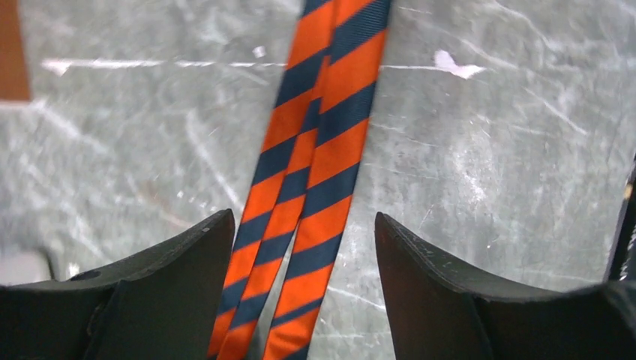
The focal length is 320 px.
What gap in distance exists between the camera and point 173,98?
245 mm

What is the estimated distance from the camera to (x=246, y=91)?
9.29 inches

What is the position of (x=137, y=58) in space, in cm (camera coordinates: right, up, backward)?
(-13.5, 9.3, -24.1)

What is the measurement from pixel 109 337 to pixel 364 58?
0.665 feet

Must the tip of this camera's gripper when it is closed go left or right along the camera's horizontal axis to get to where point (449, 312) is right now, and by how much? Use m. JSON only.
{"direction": "right", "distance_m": 0.034}

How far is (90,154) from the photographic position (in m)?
0.27

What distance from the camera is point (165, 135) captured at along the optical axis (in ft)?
0.83

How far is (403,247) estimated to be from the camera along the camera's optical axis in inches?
4.04

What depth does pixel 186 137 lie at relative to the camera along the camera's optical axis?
25.0 centimetres

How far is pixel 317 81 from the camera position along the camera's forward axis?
22.4cm

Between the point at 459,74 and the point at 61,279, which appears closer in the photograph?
the point at 459,74

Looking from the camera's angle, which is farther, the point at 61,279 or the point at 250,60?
the point at 61,279

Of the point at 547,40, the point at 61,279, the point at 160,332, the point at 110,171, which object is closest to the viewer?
the point at 160,332

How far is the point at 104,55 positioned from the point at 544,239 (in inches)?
13.94

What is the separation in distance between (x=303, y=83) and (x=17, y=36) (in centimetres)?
22.6

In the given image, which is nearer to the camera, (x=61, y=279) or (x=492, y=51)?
(x=492, y=51)

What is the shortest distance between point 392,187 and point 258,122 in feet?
0.36

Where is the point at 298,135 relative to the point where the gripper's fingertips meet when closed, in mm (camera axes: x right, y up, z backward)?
(-8, 51, -85)

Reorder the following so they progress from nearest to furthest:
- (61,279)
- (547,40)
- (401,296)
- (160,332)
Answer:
(160,332)
(401,296)
(547,40)
(61,279)

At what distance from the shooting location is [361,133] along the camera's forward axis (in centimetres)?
22.7

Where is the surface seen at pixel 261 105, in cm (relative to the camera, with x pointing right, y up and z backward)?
(-4.1, 5.6, -23.7)

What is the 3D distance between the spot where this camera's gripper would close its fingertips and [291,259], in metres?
0.12

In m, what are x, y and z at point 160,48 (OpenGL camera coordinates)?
(-0.115, 0.099, -0.237)

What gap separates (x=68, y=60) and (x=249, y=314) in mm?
247

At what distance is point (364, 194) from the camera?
241 millimetres

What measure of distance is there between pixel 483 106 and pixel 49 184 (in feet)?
1.16

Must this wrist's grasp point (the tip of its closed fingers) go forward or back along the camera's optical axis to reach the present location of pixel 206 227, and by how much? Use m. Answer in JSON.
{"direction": "back", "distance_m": 0.031}
